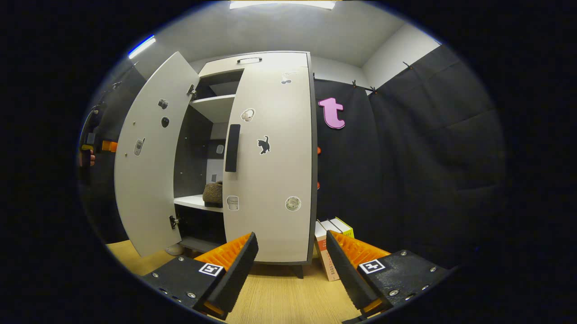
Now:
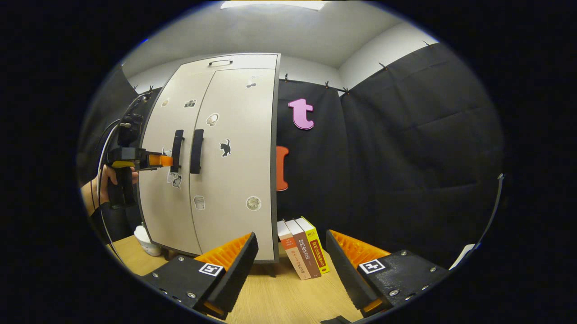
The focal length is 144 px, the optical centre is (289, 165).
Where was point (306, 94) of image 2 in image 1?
[334, 93]
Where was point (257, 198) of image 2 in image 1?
[297, 198]
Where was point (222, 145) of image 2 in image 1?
[259, 141]
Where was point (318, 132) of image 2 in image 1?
[349, 132]
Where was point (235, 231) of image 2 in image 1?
[268, 233]
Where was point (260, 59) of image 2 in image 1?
[290, 57]
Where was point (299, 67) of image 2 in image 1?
[323, 66]
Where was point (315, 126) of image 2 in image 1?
[346, 125]
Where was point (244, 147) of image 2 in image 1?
[283, 144]
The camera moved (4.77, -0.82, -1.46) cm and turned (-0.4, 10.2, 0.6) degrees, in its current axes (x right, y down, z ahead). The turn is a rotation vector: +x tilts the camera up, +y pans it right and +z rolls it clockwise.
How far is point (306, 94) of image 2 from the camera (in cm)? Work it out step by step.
In image 1: (334, 93)
Lens distortion: too large to triangulate
Depth: about 109.4 cm
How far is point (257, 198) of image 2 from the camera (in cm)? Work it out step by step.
In image 1: (297, 198)
Lens distortion: too large to triangulate
Depth: about 41.3 cm
